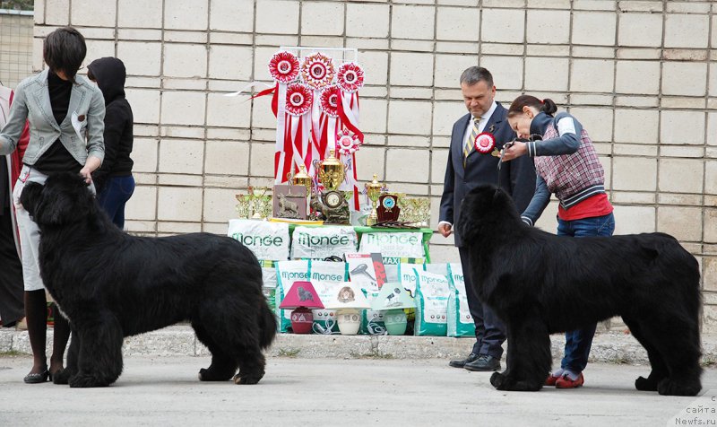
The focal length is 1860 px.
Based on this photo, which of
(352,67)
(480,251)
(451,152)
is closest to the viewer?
(480,251)

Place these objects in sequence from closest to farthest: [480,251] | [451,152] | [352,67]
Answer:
[480,251] → [451,152] → [352,67]

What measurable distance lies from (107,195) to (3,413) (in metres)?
3.21

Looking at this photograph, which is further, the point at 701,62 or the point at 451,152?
the point at 701,62

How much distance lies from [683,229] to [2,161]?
19.2 feet

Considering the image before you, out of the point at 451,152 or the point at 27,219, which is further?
the point at 451,152

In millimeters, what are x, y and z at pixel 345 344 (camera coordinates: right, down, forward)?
(-90, 899, 12834)

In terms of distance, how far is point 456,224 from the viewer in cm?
1021

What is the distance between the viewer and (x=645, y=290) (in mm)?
9164

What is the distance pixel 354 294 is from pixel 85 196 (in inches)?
157

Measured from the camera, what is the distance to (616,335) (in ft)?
45.9

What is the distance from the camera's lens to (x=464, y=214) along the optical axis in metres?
9.70

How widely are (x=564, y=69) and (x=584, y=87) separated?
231mm

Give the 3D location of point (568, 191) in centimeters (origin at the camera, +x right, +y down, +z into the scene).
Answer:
(115, -12, 1019)

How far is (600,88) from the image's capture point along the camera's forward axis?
1571 centimetres

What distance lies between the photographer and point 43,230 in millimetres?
9237

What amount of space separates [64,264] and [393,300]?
421 centimetres

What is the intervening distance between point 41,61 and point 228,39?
1.57m

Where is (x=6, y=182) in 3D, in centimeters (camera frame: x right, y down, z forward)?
(-243, -21, 1283)

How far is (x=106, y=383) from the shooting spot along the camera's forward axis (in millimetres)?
9208

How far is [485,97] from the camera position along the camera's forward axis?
11385mm

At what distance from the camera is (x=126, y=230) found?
1562 centimetres

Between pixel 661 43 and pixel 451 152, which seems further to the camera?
pixel 661 43
